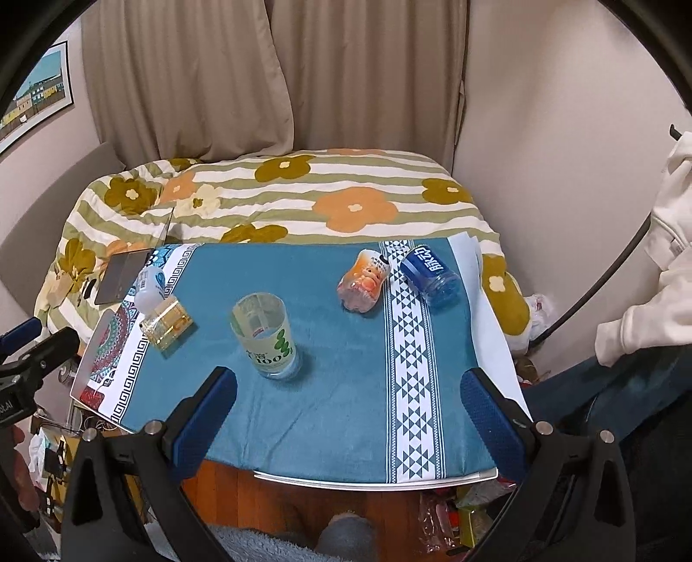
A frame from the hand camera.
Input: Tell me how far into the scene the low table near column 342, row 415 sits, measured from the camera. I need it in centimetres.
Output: Roughly 30.6 cm from the viewpoint.
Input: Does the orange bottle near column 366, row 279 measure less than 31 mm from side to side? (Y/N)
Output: N
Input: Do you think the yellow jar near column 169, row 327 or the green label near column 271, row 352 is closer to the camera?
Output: Should be the green label.
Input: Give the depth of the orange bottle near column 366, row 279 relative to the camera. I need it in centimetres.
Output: The camera is 36.9 cm from the orange bottle near column 366, row 279.
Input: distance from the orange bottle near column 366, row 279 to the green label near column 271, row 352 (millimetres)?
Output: They're about 164 mm apart.
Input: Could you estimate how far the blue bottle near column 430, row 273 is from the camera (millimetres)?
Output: Roughly 378 mm.
